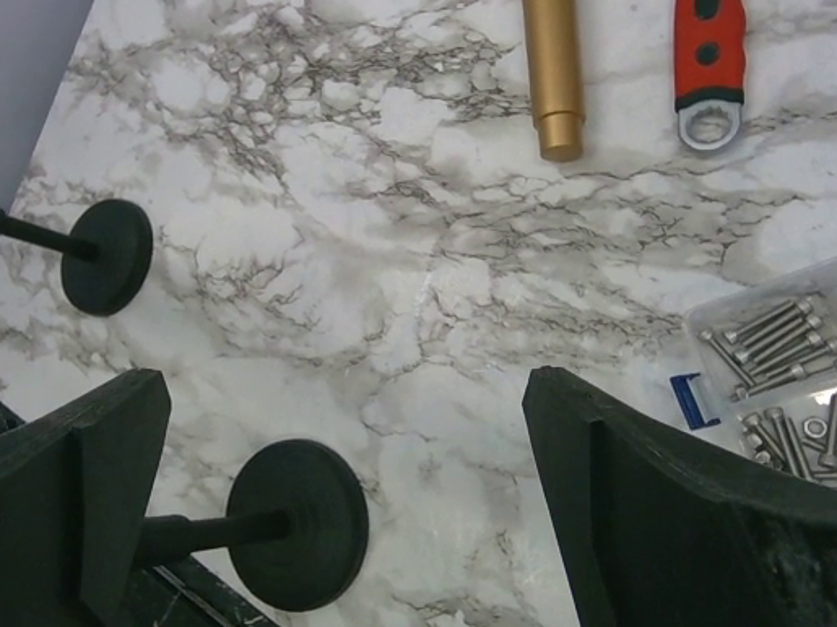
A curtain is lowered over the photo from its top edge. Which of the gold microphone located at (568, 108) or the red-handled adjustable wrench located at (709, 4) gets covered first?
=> the red-handled adjustable wrench
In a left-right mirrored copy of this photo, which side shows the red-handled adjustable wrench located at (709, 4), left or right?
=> left
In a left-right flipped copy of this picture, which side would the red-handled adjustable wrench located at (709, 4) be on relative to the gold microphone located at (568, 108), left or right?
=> left
